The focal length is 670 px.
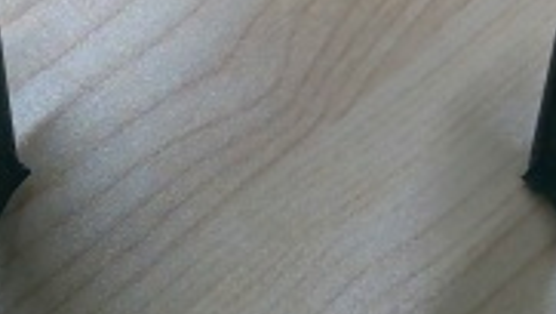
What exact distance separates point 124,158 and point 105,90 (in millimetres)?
12

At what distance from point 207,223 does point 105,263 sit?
0.016 metres

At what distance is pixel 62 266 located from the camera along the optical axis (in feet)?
0.325

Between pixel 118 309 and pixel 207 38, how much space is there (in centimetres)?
4.6

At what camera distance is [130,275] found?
99mm

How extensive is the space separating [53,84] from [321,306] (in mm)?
55

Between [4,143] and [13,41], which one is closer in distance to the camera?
[4,143]

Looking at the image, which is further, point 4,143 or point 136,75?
point 136,75

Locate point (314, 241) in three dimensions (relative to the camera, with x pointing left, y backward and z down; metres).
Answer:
(-0.005, -0.103, 0.012)

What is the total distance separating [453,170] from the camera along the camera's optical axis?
0.108 meters

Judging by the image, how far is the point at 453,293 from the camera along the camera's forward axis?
0.102 m

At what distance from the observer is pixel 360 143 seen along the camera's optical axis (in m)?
0.108

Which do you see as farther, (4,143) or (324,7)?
(324,7)

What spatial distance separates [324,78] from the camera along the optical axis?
0.112 metres

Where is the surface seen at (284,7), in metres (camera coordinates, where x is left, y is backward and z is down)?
(-0.001, -0.116, -0.026)

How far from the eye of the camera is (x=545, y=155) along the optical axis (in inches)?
4.00

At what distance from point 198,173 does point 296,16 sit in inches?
1.29

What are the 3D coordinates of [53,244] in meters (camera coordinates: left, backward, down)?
(0.034, -0.100, 0.013)

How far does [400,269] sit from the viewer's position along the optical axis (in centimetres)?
10.2

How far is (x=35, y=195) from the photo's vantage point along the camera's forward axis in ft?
0.335

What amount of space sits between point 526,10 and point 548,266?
0.044 metres
